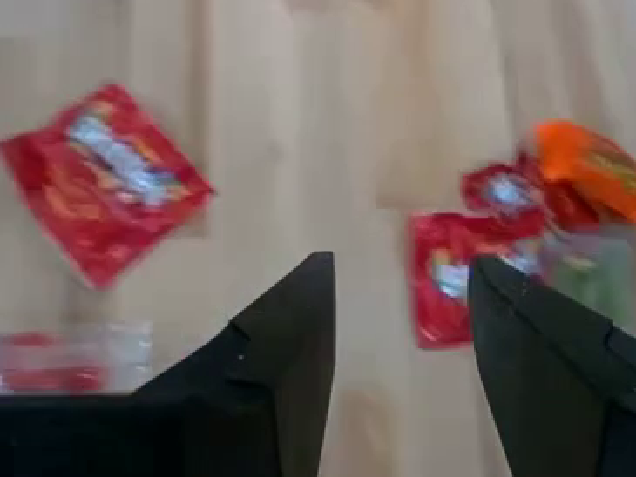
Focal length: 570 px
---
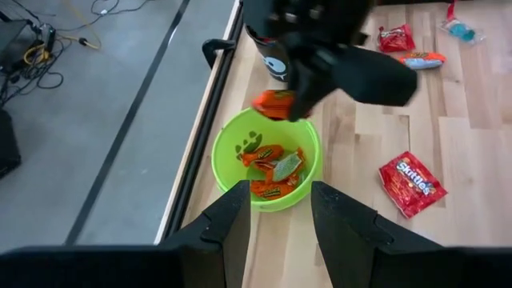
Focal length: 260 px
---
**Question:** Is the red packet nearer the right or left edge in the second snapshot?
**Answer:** right

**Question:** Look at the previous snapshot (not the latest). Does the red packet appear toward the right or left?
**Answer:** left

